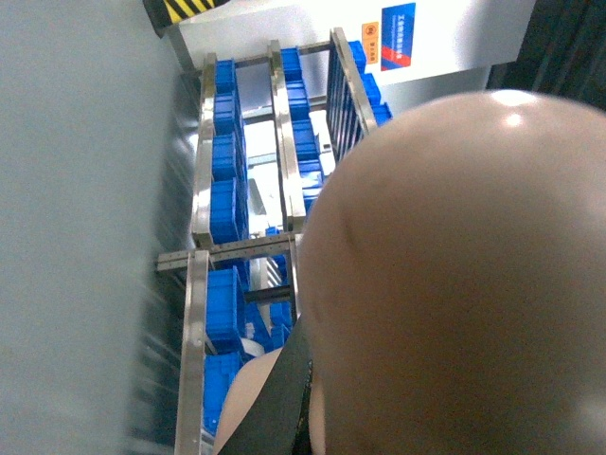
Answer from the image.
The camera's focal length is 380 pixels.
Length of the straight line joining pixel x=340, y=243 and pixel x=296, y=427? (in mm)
Approximately 37 millimetres

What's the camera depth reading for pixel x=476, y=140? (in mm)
Approximately 56 millimetres

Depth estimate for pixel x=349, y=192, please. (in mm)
Approximately 62 millimetres

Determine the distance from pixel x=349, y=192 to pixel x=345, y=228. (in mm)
Approximately 6 millimetres

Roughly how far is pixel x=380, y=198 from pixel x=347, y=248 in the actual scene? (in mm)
Approximately 9 millimetres

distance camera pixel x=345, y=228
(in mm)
Approximately 61 millimetres

